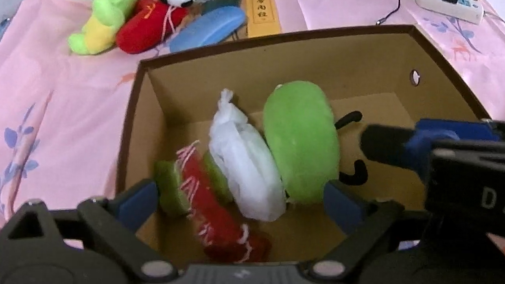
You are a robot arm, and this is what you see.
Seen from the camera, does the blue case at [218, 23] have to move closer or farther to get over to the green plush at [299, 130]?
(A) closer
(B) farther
A

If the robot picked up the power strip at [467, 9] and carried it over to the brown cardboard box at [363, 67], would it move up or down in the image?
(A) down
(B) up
A

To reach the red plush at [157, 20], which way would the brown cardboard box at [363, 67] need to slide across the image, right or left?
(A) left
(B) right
A

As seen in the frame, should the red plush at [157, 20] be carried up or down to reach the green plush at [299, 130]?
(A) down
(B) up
A

